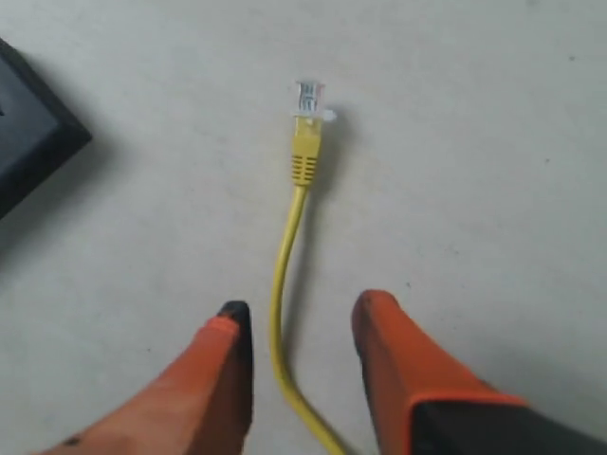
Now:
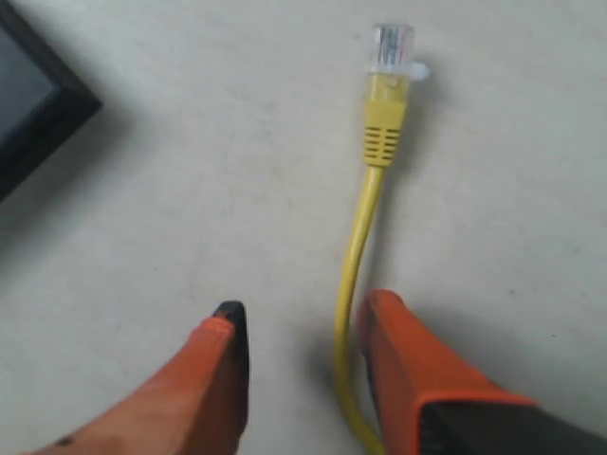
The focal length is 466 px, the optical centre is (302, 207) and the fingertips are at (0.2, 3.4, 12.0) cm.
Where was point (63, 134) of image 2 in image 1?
[60, 159]
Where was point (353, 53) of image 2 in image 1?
[283, 102]
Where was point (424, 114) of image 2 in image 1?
[339, 148]
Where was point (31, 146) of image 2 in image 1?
[35, 168]
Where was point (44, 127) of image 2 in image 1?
[46, 153]
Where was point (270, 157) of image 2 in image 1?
[223, 180]
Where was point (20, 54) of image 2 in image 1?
[32, 98]
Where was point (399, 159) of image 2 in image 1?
[319, 181]
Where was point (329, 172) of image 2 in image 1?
[267, 191]
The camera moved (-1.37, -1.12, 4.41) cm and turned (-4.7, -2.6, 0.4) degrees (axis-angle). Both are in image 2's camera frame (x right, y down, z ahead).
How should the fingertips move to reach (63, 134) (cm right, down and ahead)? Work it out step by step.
Same point in image 1: (60, 159)
Lens distortion: small, but there's too little parallax to triangulate reliably
Estimated depth ≈ 14.6 cm
Right of the camera = (x − centre x) × depth / focal length = (63 − 302) × 14.6 / 466 = -7.5 cm
Down from the camera = (y − centre y) × depth / focal length = (134 − 207) × 14.6 / 466 = -2.3 cm
From the fingertips = (right, down, depth) − fingertips = (-7.5, -2.3, 14.6) − (0.2, 3.4, 12.0) = (-7.7, -5.7, 2.6) cm
Between the fingers? no
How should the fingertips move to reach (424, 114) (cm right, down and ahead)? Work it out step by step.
Same point in image 1: (339, 148)
Lens distortion: small
Without the rotation = (339, 148) rotated by (4.7, 2.6, -0.4) degrees = (360, 108)
Shift in x = 360 − 424 = -64 px
Pixels from centre = 360 − 302 = 58 px
Depth = (focal length × move right − pixels from centre × move ahead) / shift = (466 × (-1.37) − 58 × 4.41) / (-64) = (-638.42 − 255.78) / (-64) = -894.2 / (-64) = 14.0 cm
Right of the camera = (x − centre x) × depth / focal length = (424 − 302) × 14.0 / 466 = 3.7 cm
Down from the camera = (y − centre y) × depth / focal length = (114 − 207) × 14.0 / 466 = -2.8 cm
From the fingertips = (right, down, depth) − fingertips = (3.7, -2.8, 14.0) − (0.2, 3.4, 12.0) = (3.5, -6.2, 2.0) cm
Between the fingers? no
